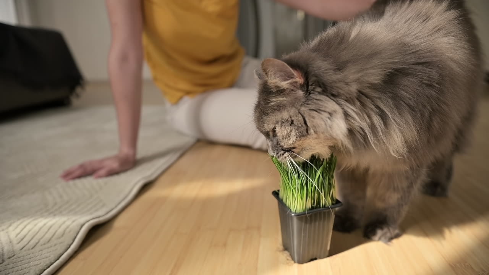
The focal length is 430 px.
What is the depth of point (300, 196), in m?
0.51
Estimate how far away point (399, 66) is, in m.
0.48
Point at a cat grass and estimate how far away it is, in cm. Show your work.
Position in the image: (307, 183)
Opposite edges: (279, 183), (335, 183)
Apparent size = 335 - 279 = 56 px
Actual size ~ 6.7 cm
Distance = focal length * actual size / apparent size = 430 * 6.7 / 56 = 51.4 cm
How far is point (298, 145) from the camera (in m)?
0.49
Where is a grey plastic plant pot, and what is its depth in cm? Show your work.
Position in the image: (306, 231)
Opposite edges: (275, 191), (326, 256)
Apparent size = sqrt((326 - 275)**2 + (256 - 191)**2) = 83 px
Actual size ~ 10.2 cm
Distance = focal length * actual size / apparent size = 430 * 10.2 / 83 = 52.8 cm
